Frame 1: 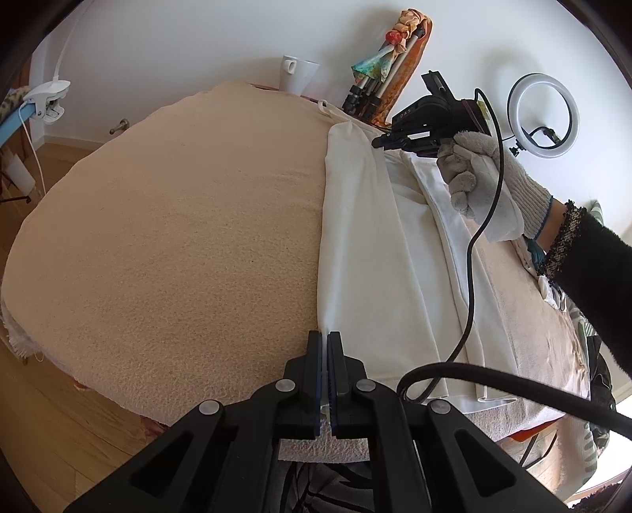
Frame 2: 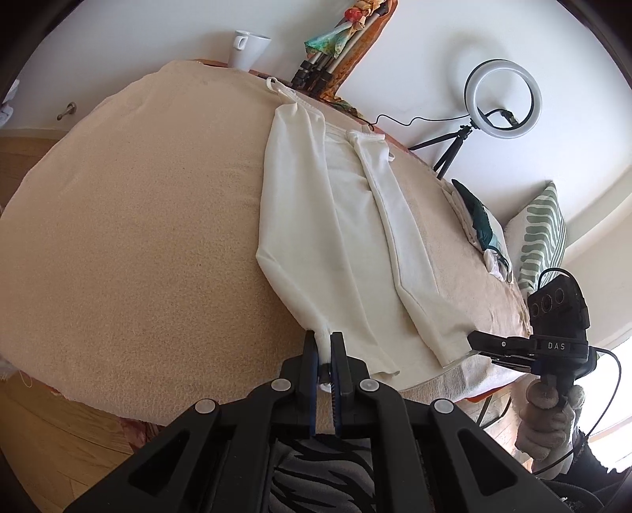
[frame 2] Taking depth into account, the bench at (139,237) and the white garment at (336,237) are 6 inches apart.
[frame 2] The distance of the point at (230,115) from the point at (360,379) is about 13 inches.
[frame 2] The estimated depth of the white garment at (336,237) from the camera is 8 inches.
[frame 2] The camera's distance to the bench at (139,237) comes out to 5 inches.
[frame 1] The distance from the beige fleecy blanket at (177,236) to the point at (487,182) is 11 inches.
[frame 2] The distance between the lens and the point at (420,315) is 9 inches.
